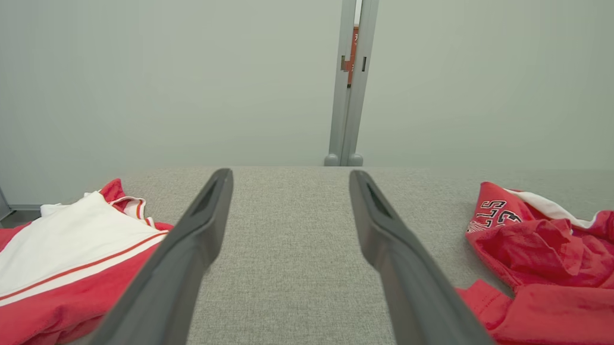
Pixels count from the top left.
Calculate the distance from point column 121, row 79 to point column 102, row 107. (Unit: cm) Around 9.5 cm.
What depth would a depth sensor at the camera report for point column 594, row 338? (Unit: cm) Around 21.0 cm.
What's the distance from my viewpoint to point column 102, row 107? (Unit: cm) Around 67.5 cm.
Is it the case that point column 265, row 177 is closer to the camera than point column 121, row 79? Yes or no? Yes.
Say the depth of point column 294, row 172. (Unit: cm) Around 45.2 cm.
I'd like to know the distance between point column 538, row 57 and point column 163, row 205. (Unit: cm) Around 91.1 cm.
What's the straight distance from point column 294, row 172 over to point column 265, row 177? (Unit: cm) Around 4.9 cm.
